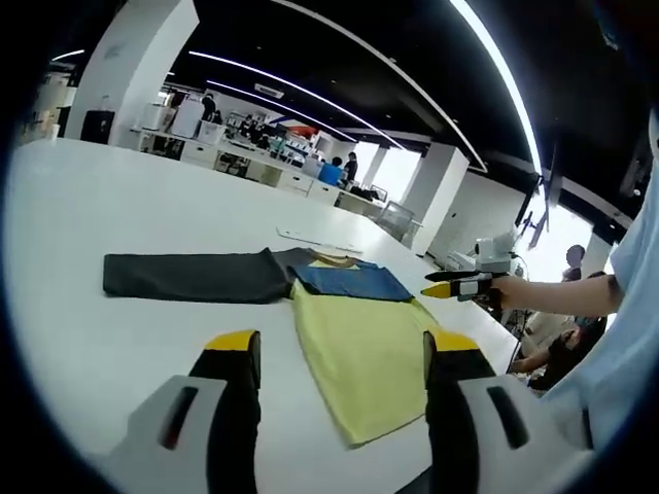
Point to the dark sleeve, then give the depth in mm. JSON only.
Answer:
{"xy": [191, 276], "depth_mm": 266}

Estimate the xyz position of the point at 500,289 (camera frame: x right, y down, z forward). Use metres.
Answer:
(0.291, 0.087, 0.307)

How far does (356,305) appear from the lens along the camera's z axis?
40.5 cm

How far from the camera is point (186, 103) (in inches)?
54.98

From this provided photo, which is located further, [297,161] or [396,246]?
[297,161]

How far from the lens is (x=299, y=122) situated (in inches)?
216.86

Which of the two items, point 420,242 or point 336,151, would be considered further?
point 336,151

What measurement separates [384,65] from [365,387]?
3.555 meters

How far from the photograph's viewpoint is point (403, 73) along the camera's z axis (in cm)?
224.9

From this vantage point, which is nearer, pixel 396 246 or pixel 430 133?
pixel 396 246

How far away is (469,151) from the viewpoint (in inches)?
151.12

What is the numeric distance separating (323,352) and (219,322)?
0.457 feet

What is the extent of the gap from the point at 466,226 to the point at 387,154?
3020 millimetres

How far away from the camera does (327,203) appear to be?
270.5 cm

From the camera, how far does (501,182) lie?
12.923 feet

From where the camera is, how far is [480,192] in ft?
14.378

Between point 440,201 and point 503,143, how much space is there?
188.7 centimetres

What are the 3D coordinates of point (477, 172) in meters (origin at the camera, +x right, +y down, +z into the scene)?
(3.469, -1.752, 4.491)
